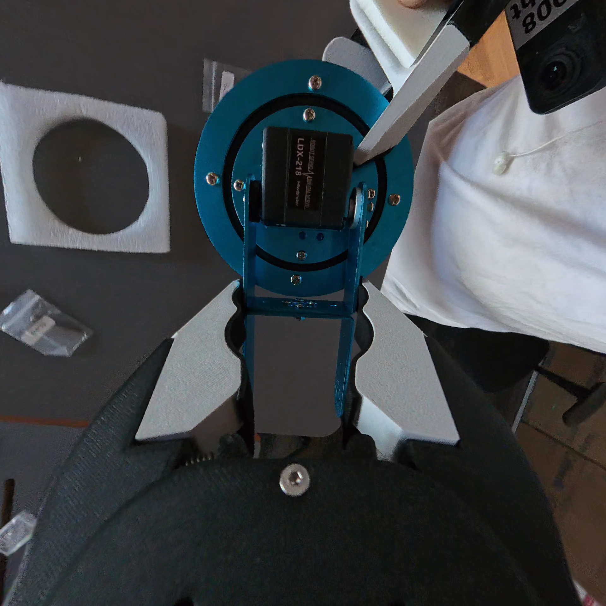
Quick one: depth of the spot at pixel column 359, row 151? That's 12.6cm.
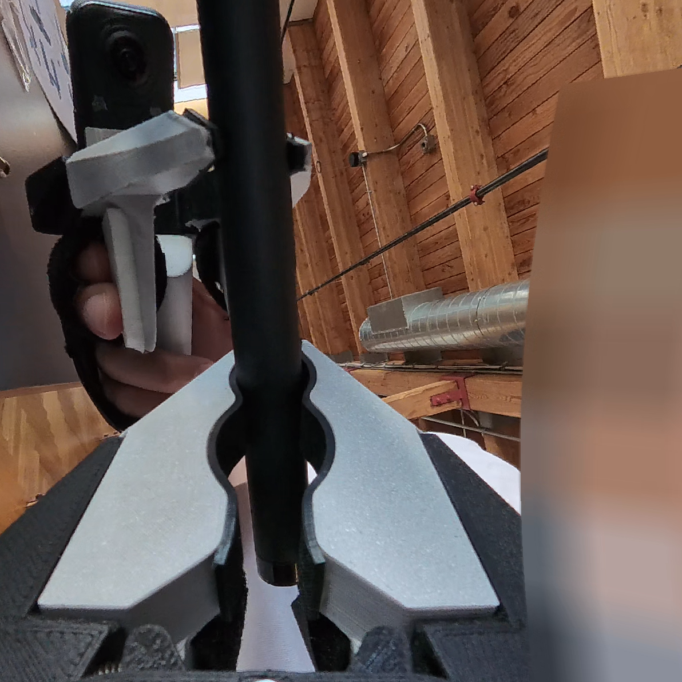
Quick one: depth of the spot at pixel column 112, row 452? That's 8.4cm.
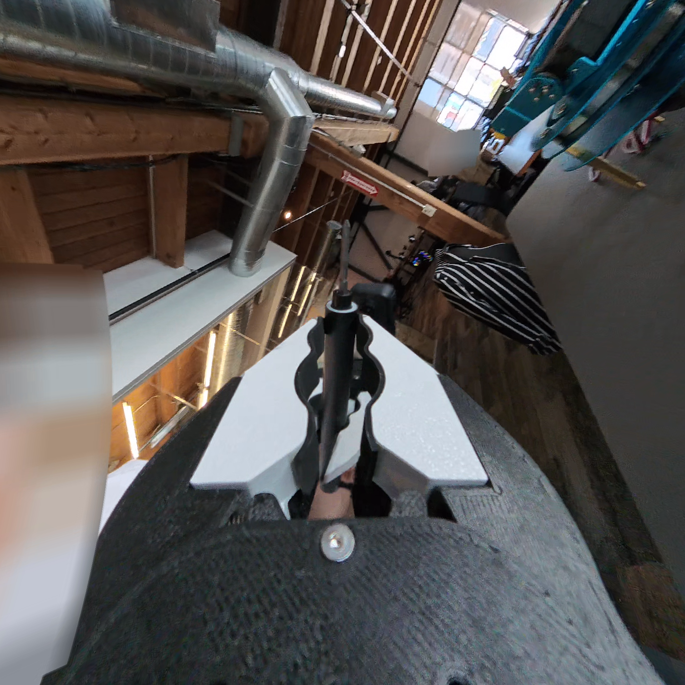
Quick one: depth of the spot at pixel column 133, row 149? That's 173.5cm.
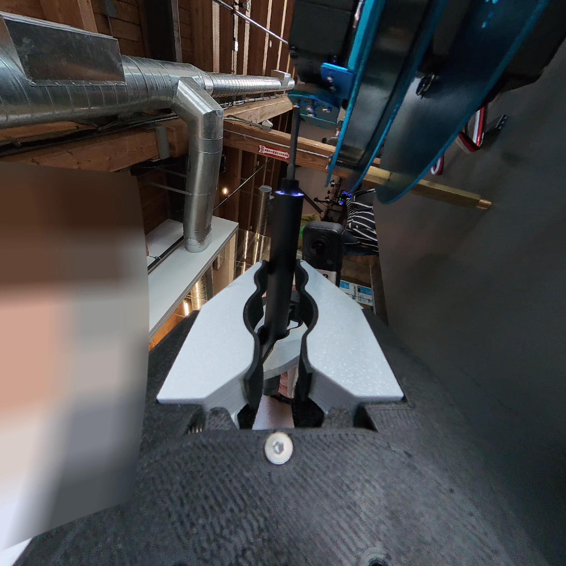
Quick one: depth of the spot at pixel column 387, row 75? That's 6.3cm.
